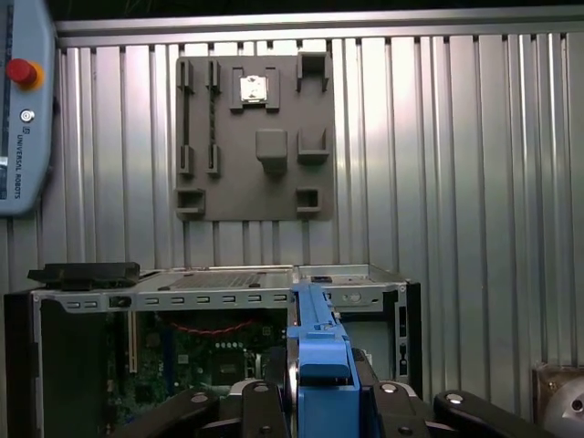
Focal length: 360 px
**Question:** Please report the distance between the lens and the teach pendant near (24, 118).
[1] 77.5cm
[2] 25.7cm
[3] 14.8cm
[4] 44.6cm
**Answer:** 4

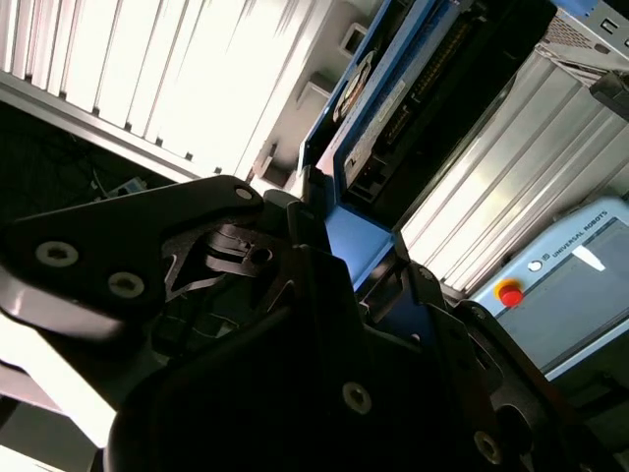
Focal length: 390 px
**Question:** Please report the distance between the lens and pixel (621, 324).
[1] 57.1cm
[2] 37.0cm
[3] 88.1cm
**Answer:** 1

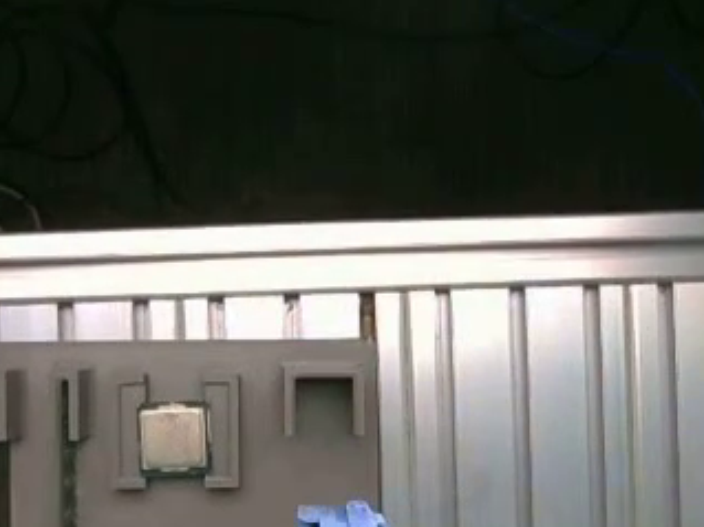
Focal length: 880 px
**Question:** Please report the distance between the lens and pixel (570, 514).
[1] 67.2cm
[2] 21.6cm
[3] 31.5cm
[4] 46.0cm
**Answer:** 4

